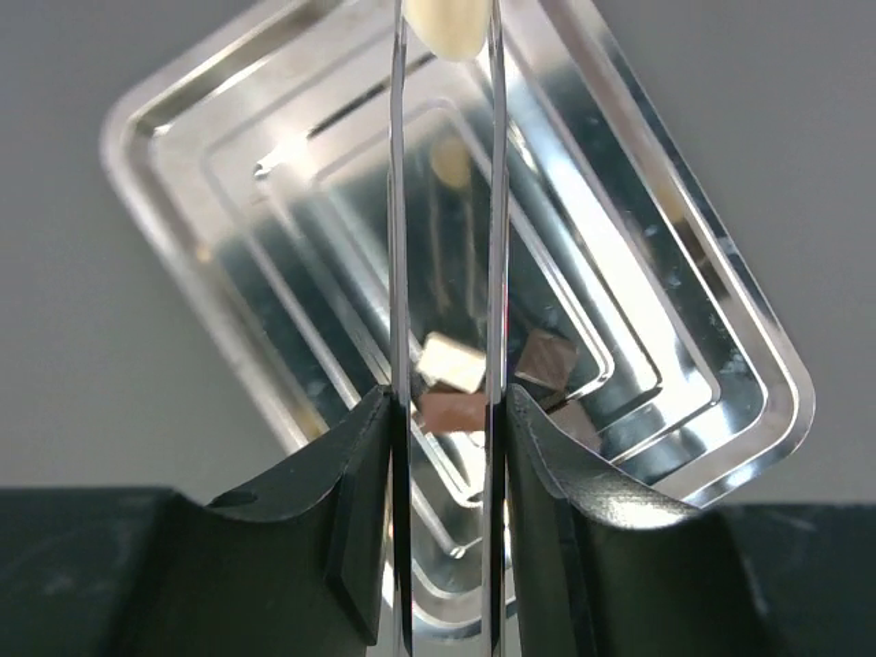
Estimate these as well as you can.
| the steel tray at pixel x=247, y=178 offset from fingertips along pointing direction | 16.6 centimeters |
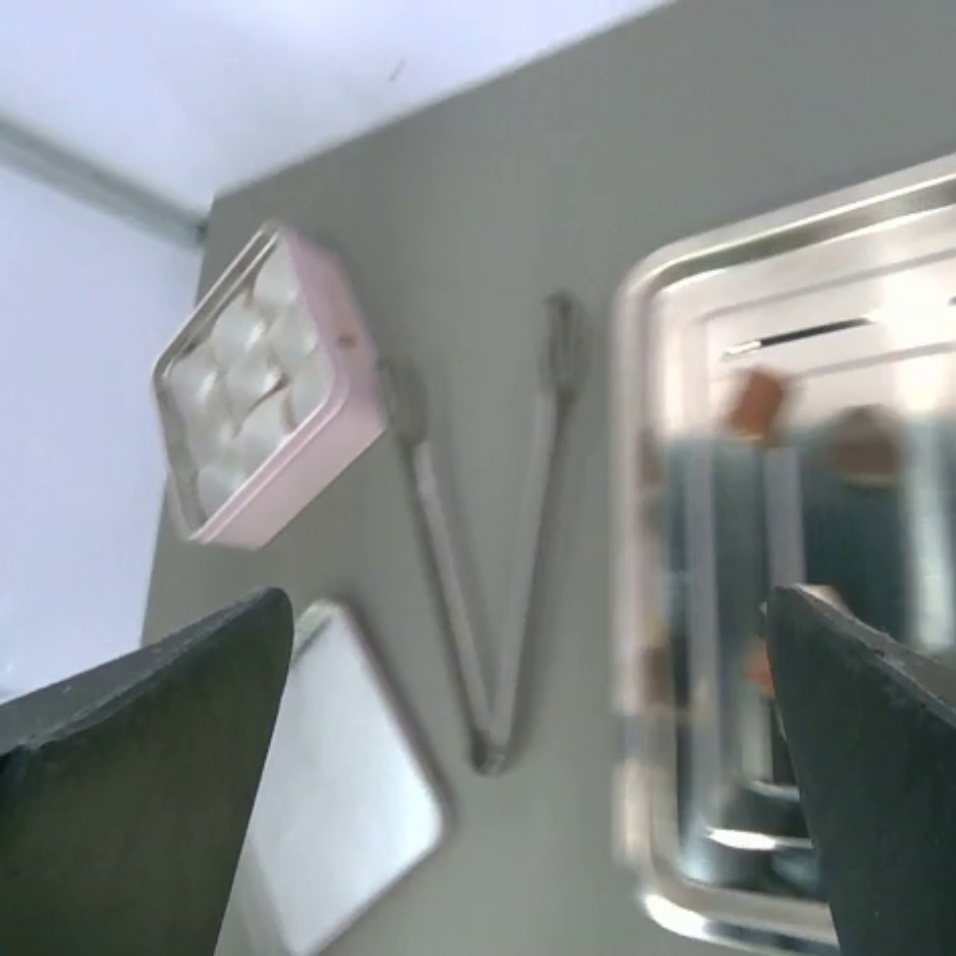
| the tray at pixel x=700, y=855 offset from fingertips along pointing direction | 3.0 centimeters |
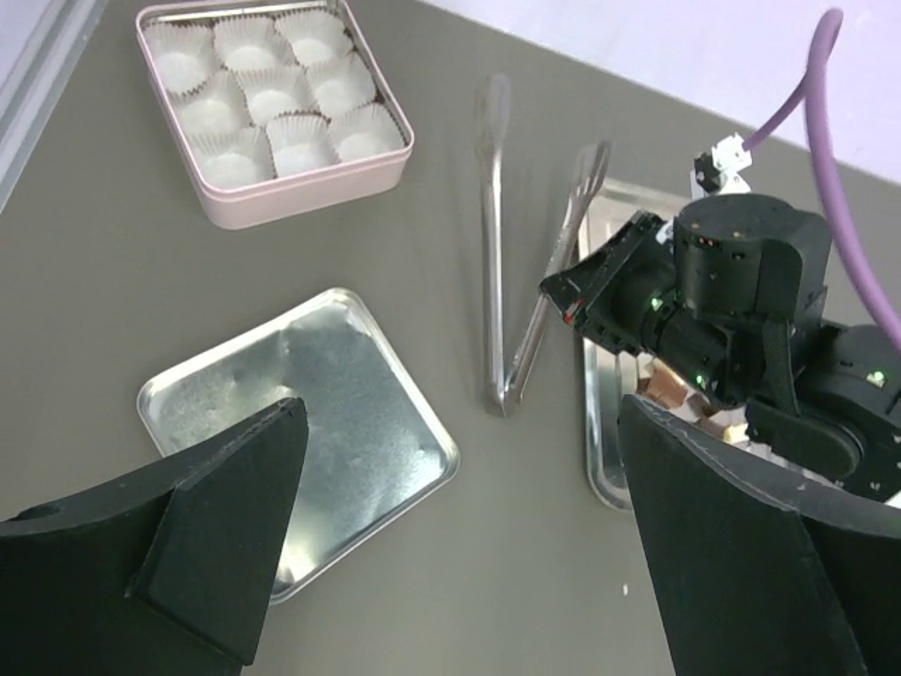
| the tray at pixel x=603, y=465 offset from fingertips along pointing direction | 15.1 centimeters |
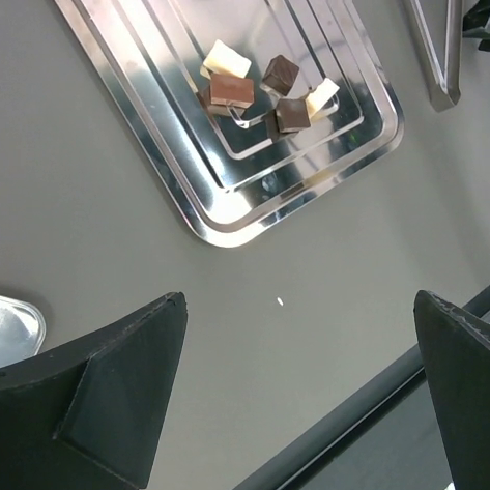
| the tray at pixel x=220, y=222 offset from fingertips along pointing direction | 15.5 centimeters |
